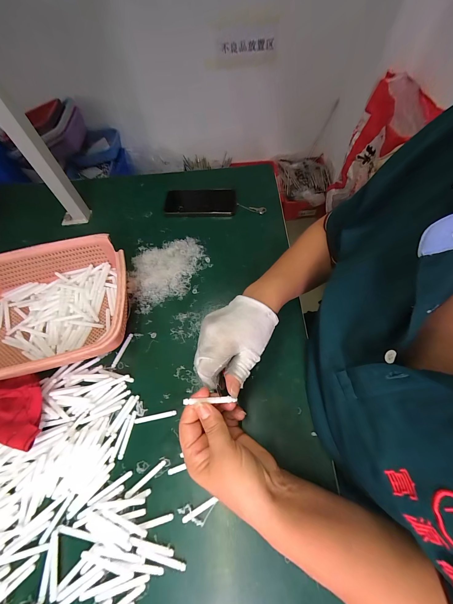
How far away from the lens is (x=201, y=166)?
155.6 centimetres

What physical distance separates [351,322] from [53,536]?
16.47 inches

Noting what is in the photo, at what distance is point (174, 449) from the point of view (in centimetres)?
32.0

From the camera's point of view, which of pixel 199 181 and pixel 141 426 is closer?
pixel 141 426

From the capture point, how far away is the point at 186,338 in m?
0.395

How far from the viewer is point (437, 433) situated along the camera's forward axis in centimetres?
15.2

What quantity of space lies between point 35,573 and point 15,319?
1.143ft

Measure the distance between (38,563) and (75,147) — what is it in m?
1.590

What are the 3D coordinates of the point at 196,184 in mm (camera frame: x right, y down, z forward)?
(-70, -274, 554)

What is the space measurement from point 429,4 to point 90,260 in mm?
1406

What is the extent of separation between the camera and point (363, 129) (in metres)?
1.072

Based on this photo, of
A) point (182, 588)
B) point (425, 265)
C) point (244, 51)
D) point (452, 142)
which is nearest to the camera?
point (425, 265)

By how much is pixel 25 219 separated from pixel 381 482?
0.838 metres

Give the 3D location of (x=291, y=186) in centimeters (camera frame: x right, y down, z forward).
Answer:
(37.8, -67.4, 138.3)

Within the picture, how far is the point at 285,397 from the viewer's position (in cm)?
34.3

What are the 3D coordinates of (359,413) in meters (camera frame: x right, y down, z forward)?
(0.114, 0.096, 0.204)

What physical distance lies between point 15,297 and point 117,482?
36.7cm

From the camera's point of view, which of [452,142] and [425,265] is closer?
[425,265]

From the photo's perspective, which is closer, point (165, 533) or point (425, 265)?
point (425, 265)

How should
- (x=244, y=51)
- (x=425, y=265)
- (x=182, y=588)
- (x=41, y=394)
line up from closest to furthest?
(x=425, y=265), (x=182, y=588), (x=41, y=394), (x=244, y=51)

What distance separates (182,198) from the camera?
1.808 feet

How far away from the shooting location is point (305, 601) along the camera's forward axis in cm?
25.5

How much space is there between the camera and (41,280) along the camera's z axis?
1.480 ft
